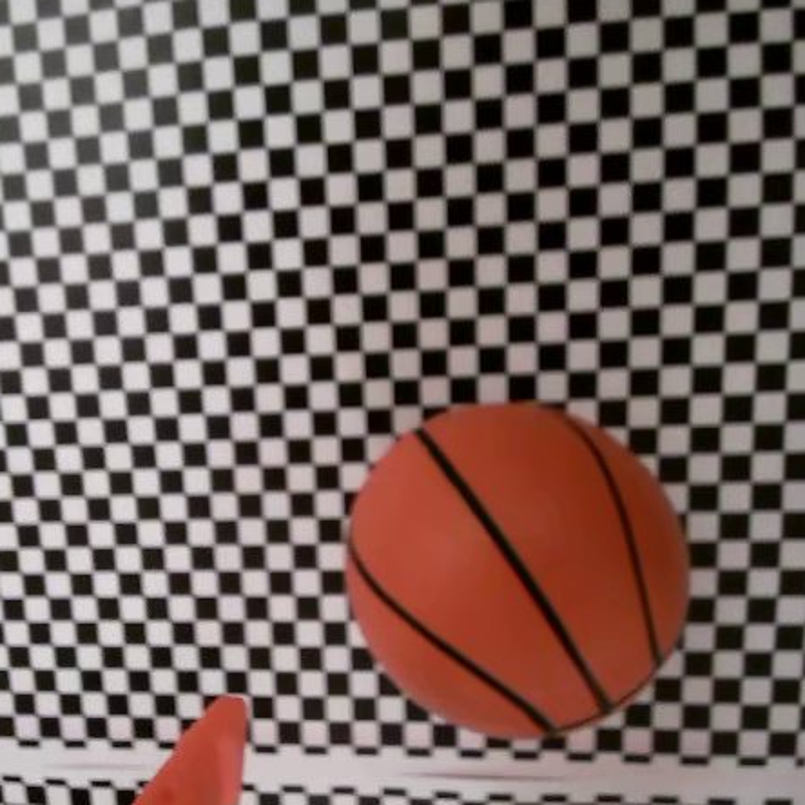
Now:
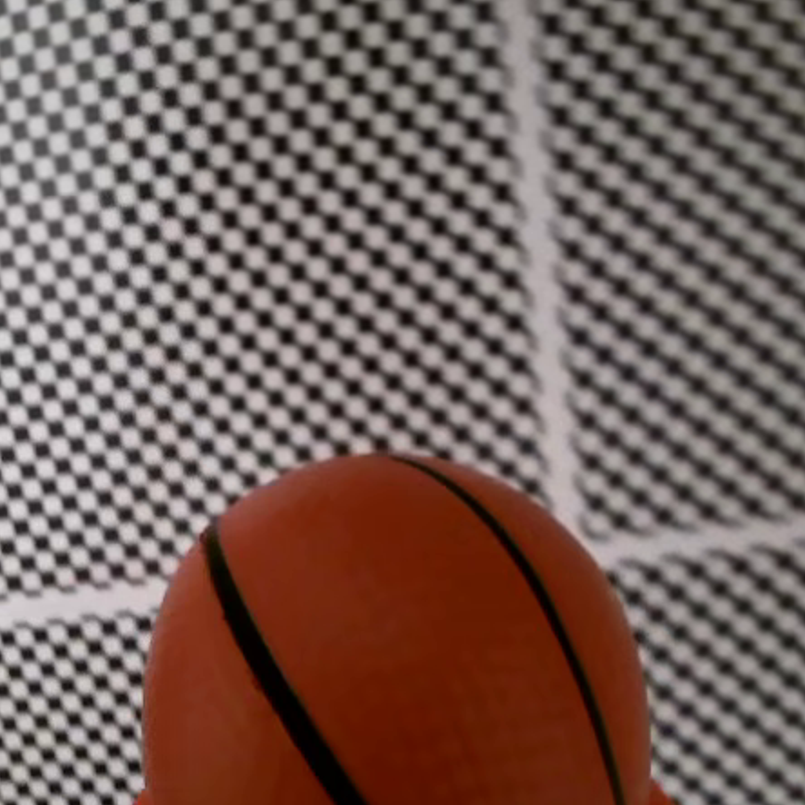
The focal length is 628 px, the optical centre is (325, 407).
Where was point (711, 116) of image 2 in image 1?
out of view
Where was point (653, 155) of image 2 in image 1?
out of view
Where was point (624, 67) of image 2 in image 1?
out of view
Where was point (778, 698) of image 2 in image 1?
out of view
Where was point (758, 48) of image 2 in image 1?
out of view
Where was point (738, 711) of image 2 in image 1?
out of view
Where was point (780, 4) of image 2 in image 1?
out of view
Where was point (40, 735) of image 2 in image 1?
out of view
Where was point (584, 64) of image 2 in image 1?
out of view
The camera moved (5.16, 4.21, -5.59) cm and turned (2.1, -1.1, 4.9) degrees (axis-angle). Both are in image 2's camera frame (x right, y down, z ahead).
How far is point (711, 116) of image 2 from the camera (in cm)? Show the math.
Match in image 1: out of view, so can't triangulate
Depth by eye ≈ 18.5 cm
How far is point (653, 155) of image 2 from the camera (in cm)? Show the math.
Match in image 1: out of view, so can't triangulate
Depth by eye ≈ 18.7 cm
